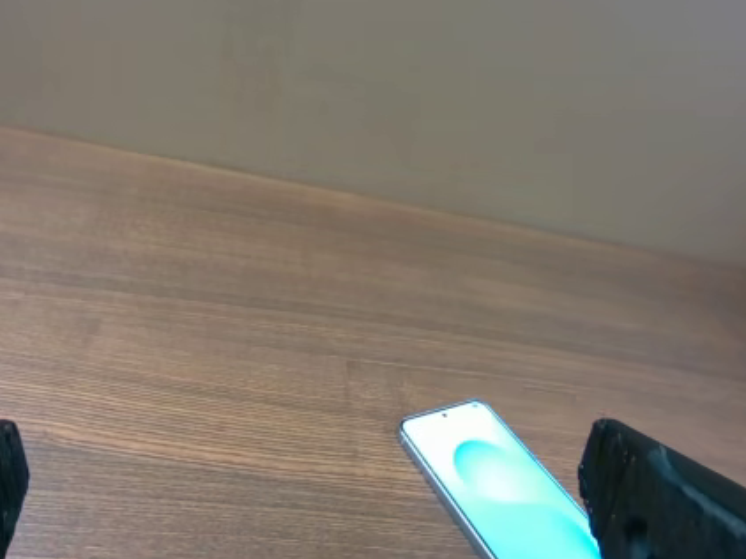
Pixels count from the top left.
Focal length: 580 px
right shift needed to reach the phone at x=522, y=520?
Yes.

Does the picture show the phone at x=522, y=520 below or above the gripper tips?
Below.

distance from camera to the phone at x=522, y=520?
0.295 metres.

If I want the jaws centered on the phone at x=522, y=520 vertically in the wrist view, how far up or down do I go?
Down: 0.185 metres.

